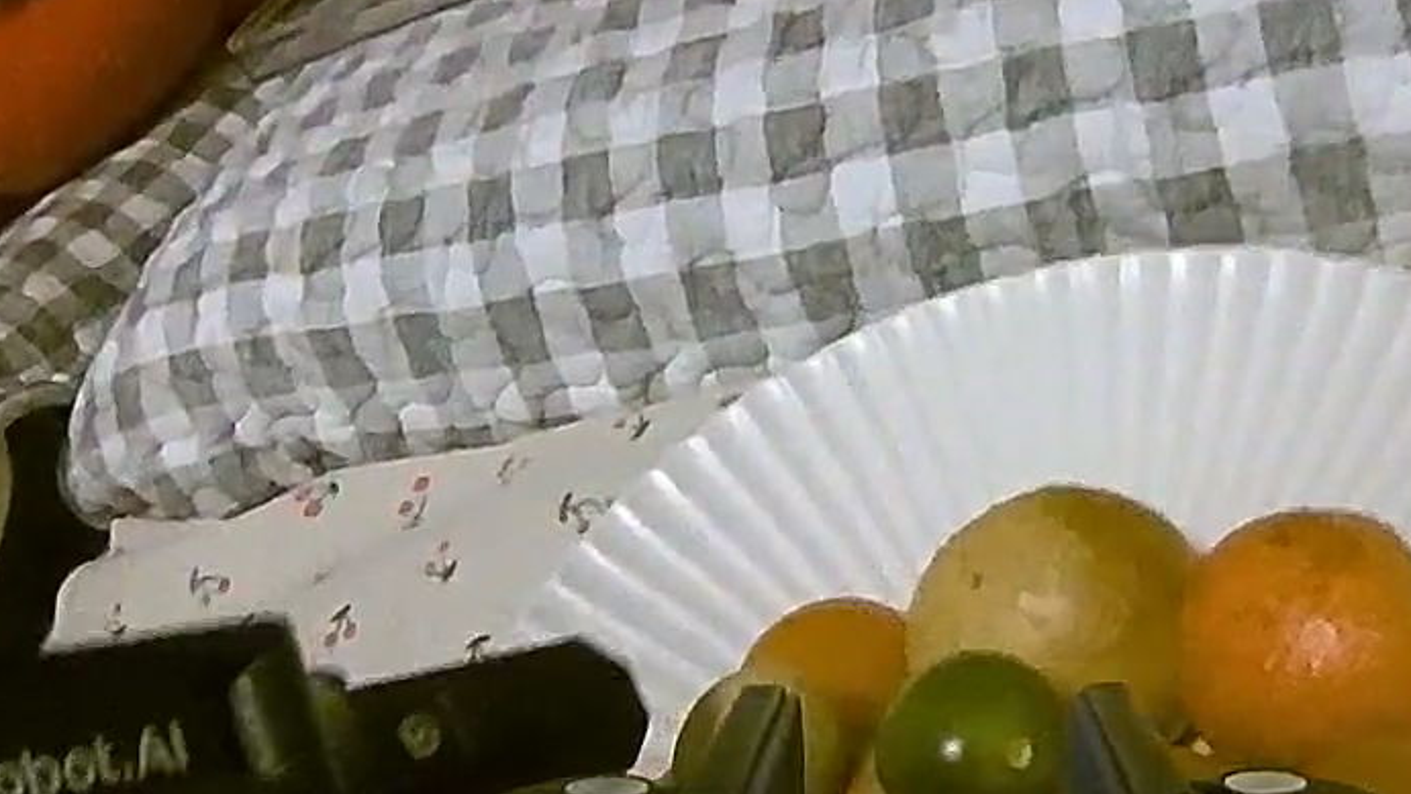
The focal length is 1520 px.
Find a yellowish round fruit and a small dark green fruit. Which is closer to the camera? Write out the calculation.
Yellowish round fruit: at (1058, 582), depth ~ 23.0 cm
Small dark green fruit: at (981, 748), depth ~ 20.3 cm
Depths: 20.3 < 23.0
Closer: small dark green fruit
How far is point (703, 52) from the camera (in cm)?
39.3
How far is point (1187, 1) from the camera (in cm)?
33.7
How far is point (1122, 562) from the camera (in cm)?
23.0
